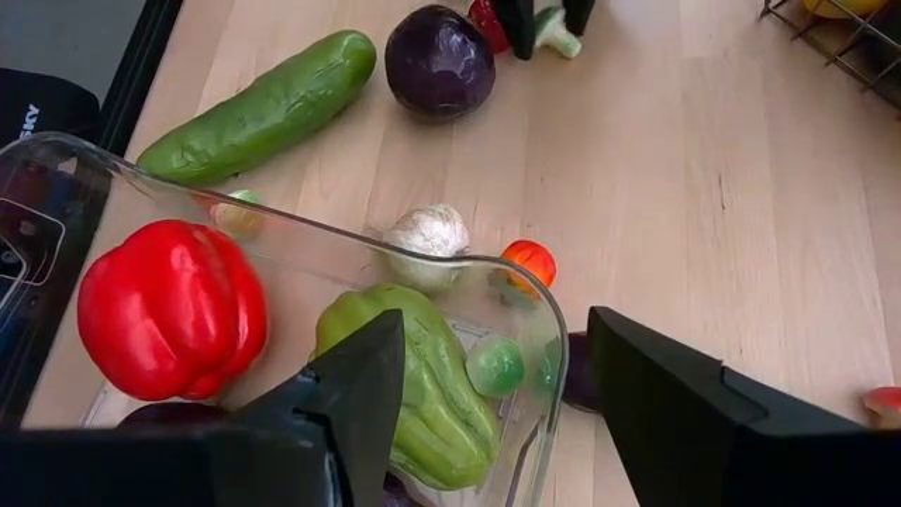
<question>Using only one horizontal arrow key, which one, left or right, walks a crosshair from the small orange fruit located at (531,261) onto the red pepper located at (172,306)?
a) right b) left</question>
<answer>b</answer>
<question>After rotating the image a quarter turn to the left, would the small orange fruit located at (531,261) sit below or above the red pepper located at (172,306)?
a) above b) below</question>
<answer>a</answer>
